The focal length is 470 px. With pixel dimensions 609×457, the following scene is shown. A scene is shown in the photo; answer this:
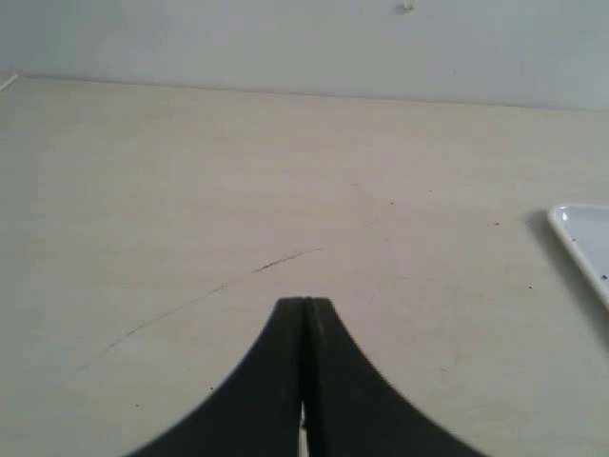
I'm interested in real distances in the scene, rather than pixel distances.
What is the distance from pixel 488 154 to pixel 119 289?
43.4cm

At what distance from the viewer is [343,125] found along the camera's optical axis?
0.60 m

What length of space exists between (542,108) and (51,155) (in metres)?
0.65

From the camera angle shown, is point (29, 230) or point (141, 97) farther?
point (141, 97)

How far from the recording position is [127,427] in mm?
264

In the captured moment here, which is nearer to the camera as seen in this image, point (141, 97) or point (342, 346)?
point (342, 346)

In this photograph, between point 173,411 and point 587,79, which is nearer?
point 173,411

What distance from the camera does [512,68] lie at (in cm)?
65.1

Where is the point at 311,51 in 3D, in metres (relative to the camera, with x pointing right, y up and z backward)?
(0.011, 0.209, -0.631)

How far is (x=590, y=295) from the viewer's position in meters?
0.38

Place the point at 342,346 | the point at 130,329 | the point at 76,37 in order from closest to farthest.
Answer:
the point at 342,346 < the point at 130,329 < the point at 76,37

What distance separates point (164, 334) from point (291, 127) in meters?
0.34

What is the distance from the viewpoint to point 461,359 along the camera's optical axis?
0.32m

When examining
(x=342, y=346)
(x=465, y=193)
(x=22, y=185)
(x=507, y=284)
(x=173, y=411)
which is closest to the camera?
(x=342, y=346)

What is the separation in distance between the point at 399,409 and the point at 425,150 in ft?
1.69

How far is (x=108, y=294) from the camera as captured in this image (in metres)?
0.34

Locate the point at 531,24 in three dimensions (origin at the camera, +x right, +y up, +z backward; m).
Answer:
(0.296, 0.237, -0.613)

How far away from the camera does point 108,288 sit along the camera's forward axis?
346mm

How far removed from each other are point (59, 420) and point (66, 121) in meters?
0.39

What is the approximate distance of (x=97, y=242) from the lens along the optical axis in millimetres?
385

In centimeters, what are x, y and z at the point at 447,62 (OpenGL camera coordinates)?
(19.7, 19.8, -64.4)

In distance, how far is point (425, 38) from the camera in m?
0.62

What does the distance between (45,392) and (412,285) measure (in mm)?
260
